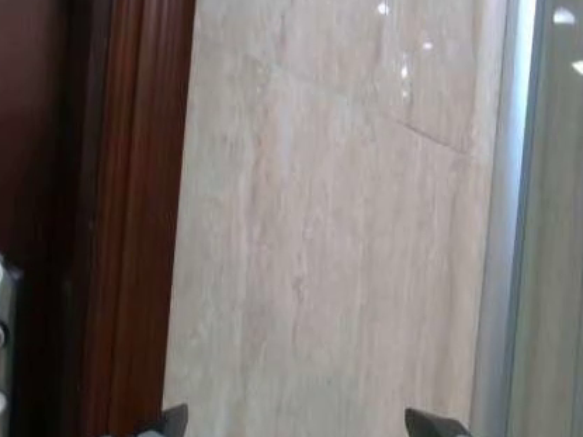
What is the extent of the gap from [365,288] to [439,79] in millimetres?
227

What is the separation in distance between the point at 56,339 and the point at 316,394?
0.253 m

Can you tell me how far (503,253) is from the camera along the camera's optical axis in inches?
25.18

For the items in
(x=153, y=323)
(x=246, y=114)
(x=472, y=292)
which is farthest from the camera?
(x=472, y=292)

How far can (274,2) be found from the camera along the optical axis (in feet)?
1.460

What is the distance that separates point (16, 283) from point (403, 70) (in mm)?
439

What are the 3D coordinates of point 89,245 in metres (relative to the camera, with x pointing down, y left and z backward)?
(0.016, 0.156, -0.346)

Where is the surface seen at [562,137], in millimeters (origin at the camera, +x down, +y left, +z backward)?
(-101, -454, -794)

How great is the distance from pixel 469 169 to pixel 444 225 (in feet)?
0.253

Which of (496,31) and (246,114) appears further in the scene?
(496,31)

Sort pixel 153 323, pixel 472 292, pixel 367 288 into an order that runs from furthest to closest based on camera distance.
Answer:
pixel 472 292 > pixel 367 288 > pixel 153 323

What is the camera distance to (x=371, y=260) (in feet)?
1.706

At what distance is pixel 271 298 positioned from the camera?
1.439 ft

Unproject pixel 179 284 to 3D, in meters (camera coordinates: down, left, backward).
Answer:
(0.042, 0.096, -0.383)

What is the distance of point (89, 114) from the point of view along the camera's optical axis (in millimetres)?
366

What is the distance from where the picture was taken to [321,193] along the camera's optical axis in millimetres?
477

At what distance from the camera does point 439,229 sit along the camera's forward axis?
59.2cm

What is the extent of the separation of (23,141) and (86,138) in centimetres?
6.7

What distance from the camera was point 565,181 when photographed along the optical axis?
0.792m

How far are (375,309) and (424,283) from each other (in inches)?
3.55

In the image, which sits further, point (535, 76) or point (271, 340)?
point (535, 76)

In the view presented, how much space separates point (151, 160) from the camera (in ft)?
1.160

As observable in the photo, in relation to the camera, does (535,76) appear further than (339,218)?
Yes
